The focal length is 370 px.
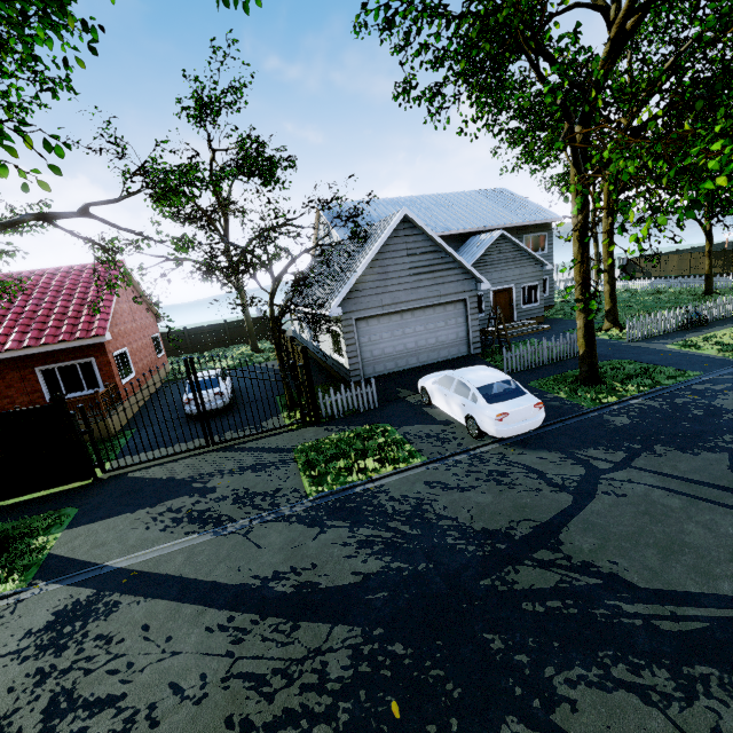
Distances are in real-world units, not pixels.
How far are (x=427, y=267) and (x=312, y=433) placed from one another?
797 centimetres

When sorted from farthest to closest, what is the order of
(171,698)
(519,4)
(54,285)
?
(54,285) → (519,4) → (171,698)

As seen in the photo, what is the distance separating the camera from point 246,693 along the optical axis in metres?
4.43

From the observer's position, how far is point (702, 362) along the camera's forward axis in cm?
1290

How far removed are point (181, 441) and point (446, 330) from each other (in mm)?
10914

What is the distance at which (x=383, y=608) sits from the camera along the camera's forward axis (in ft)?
17.3

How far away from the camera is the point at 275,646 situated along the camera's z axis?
4.96 metres

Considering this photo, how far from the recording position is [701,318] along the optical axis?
17.6m

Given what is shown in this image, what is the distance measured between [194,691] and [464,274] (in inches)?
576

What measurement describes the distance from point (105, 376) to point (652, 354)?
861 inches

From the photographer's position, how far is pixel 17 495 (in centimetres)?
1002

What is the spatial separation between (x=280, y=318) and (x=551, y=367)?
10.7m

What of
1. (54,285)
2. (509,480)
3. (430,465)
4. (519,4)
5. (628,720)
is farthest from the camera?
(54,285)

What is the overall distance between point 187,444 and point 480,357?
11522 millimetres

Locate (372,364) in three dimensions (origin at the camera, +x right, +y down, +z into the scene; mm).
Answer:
(254, -69, 14766)

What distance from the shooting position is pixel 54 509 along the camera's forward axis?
9297mm

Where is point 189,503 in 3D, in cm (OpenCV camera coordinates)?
(-421, 326, 873)

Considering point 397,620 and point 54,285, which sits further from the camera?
point 54,285

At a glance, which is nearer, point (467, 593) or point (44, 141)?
point (44, 141)

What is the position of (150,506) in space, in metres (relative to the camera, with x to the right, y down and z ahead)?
(-5.18, 3.37, 8.80)

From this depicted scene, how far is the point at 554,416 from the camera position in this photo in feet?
34.6

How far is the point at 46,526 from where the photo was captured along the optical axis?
862 centimetres
